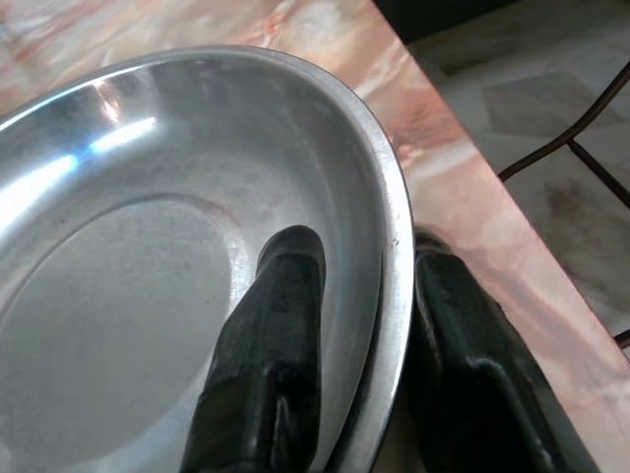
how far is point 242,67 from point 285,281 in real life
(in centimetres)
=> About 10 centimetres.
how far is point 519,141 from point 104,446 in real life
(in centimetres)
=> About 96 centimetres.
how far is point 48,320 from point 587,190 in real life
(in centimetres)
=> About 97 centimetres.
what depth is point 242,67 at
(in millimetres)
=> About 140 millimetres.
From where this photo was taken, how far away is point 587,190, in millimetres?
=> About 822 millimetres.
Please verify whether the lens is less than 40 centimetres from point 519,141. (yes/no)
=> No.
